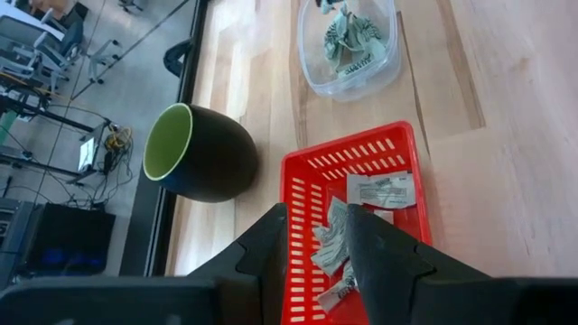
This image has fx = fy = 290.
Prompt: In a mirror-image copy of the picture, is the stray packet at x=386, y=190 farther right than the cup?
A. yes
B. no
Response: B. no

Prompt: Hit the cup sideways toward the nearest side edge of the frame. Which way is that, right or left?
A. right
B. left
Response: B. left

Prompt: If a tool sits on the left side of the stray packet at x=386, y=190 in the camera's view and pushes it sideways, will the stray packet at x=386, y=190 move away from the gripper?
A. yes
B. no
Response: A. yes

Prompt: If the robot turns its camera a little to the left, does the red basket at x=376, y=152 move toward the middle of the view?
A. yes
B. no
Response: B. no

